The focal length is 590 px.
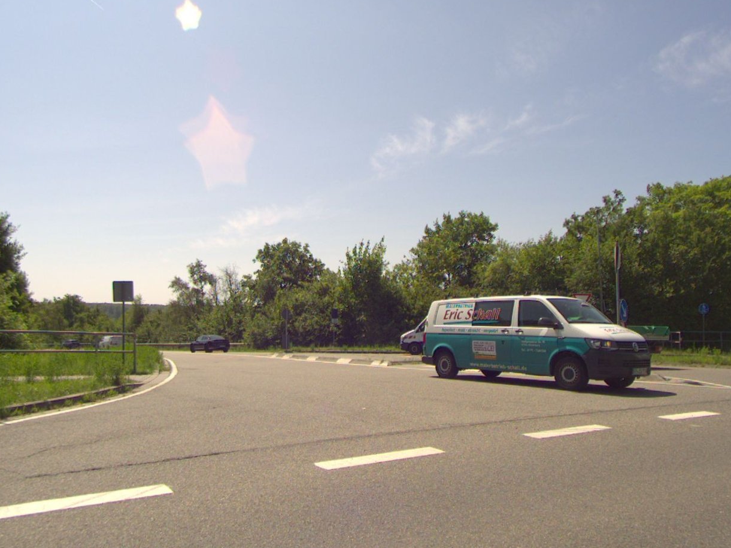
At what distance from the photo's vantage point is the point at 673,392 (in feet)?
37.6

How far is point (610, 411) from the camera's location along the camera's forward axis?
8.86 meters

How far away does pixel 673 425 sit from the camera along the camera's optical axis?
26.4ft

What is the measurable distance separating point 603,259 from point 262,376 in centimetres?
3026

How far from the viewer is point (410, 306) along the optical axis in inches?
1562

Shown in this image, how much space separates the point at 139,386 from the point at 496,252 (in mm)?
32848

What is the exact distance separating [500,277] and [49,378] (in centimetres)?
3363

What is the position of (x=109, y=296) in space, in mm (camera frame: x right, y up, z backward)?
(-7560, -621, -16706)

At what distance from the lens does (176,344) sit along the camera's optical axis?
201 ft

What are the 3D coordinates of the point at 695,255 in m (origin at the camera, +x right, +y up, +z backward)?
(20.00, 1.02, -38.83)

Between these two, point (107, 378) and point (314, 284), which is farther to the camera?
point (314, 284)

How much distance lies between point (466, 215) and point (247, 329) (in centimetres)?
1975

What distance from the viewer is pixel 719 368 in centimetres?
1777

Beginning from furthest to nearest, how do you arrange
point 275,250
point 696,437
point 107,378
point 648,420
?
point 275,250 → point 107,378 → point 648,420 → point 696,437

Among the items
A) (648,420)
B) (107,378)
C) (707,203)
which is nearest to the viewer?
(648,420)

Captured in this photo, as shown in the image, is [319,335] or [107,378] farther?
[319,335]

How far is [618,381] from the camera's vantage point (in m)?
13.2

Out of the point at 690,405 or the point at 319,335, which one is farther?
the point at 319,335

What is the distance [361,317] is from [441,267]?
265 inches

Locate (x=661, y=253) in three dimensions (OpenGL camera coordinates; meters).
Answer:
(17.55, 1.11, -37.81)

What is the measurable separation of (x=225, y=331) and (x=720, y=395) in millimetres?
47623

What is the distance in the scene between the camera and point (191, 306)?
220ft

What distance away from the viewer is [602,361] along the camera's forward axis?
1198 centimetres
